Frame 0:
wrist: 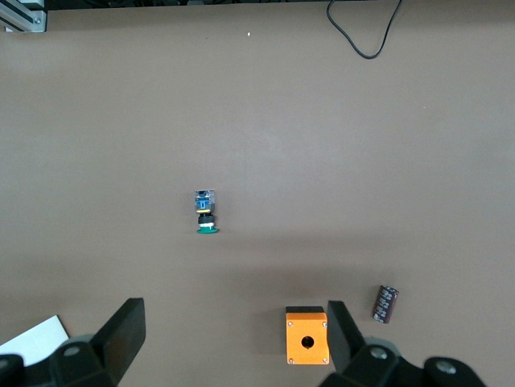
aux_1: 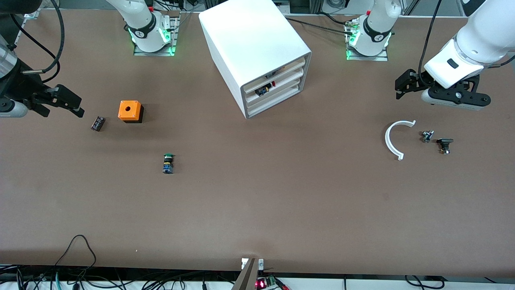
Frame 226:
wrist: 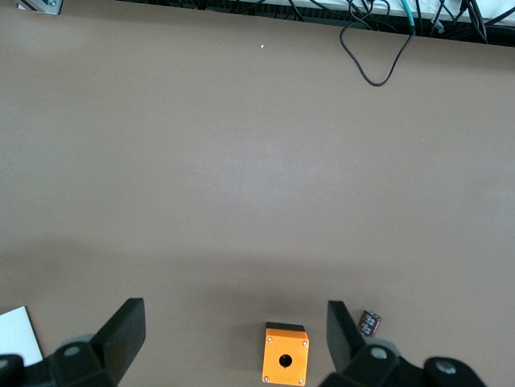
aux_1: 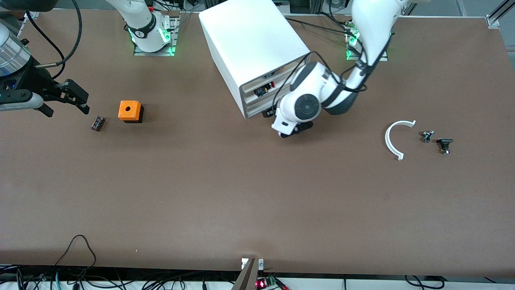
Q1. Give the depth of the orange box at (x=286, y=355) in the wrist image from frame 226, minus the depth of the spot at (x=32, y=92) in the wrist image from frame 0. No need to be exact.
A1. -9 cm

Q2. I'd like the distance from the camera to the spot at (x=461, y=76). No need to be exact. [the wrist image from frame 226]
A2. about 59 cm

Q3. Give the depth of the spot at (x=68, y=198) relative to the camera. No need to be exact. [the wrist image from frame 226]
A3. about 59 cm

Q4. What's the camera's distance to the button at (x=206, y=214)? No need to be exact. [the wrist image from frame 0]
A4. about 58 cm

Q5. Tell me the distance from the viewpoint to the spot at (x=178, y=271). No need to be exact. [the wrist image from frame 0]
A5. about 61 cm

